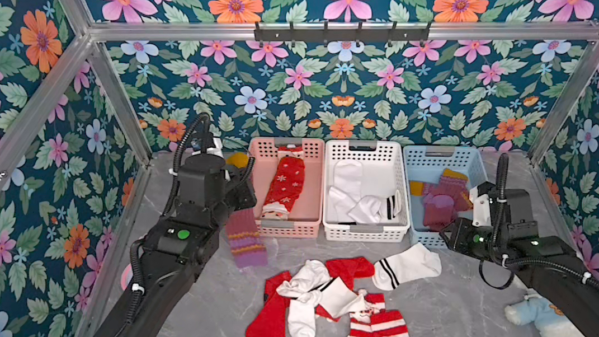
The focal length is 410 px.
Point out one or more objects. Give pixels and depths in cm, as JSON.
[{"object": "white ribbed sock", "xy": [312, 288], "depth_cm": 92.1}, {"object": "white sock black stripes", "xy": [393, 202], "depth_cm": 107.7}, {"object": "white folded sock", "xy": [418, 262], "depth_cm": 99.1}, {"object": "black hook rail", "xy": [358, 34], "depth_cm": 93.2}, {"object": "white plastic basket", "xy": [364, 199], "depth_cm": 110.3}]
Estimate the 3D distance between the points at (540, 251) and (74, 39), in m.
1.031
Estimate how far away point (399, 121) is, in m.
1.172
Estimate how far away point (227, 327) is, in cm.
90.5
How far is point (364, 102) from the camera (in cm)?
112.4
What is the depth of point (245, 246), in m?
0.926
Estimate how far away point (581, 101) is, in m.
1.068
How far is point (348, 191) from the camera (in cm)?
112.6
